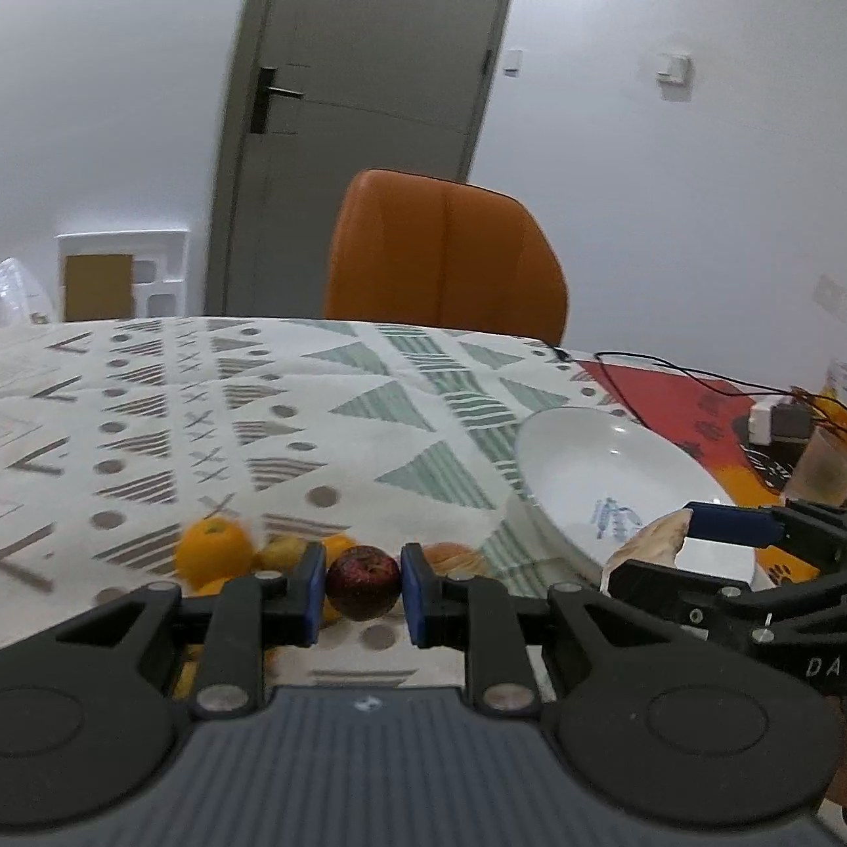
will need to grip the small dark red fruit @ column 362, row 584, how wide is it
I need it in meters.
0.020 meters

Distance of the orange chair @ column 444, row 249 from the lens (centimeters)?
80.6 centimeters

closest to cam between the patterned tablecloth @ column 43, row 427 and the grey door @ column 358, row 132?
the patterned tablecloth

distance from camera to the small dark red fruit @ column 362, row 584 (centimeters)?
12.7 centimeters

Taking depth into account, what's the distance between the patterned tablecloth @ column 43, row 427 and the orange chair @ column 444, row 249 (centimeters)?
70.8 centimeters

